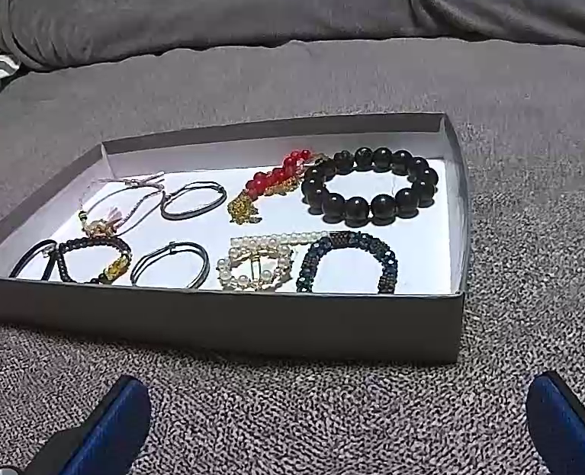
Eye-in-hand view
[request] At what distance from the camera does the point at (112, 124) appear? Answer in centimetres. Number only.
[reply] 53.3
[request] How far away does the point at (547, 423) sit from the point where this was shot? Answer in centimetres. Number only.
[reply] 9.2
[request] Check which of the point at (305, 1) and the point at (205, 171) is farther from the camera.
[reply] point at (305, 1)
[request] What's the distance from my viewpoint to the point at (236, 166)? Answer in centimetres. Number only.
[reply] 36.5
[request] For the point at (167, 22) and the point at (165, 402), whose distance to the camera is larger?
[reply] point at (167, 22)
